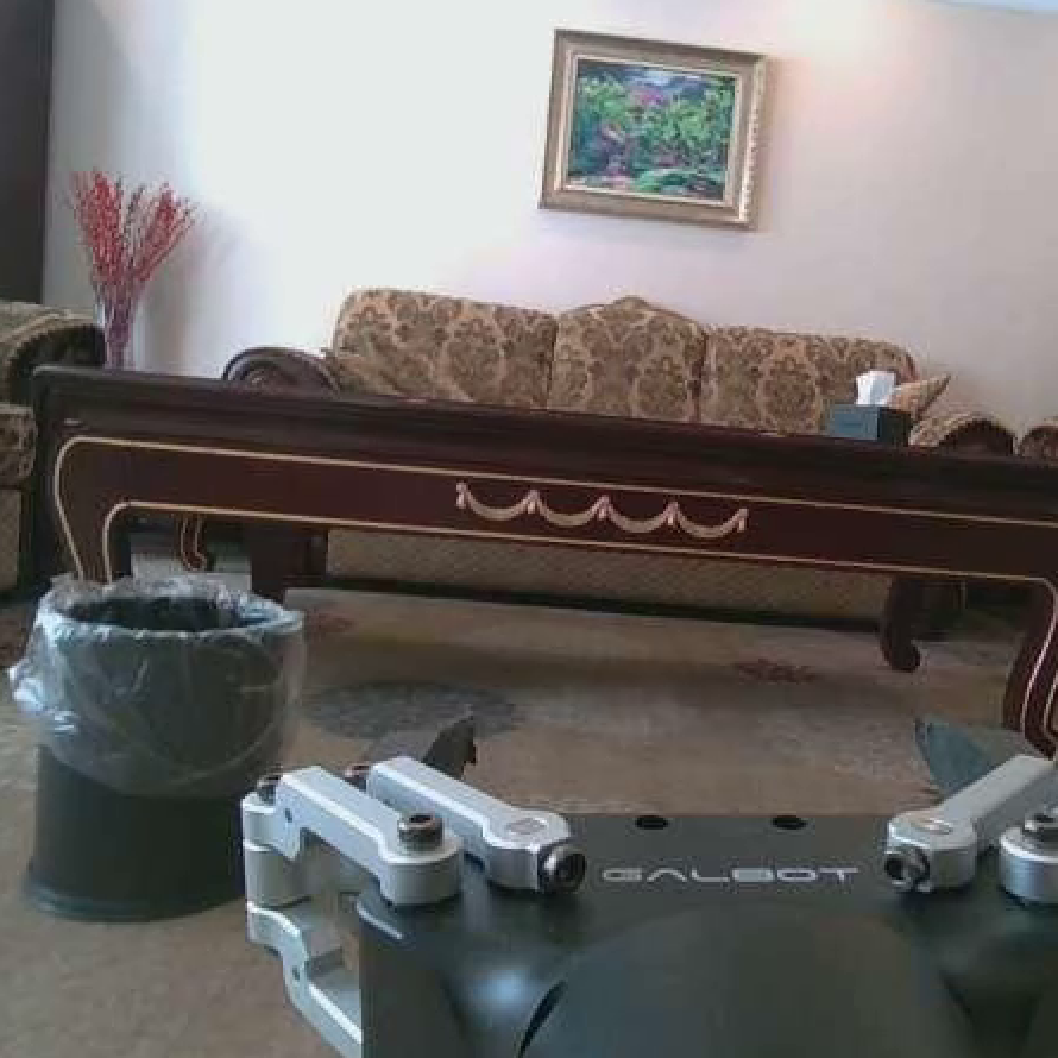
What's the z-distance of the table from the camera? -> approximately 145 cm
Confirm or deny: the framed painting is wider than 200 cm. -> no
From this vantage point, how far off is the tissue box? -> approximately 179 cm
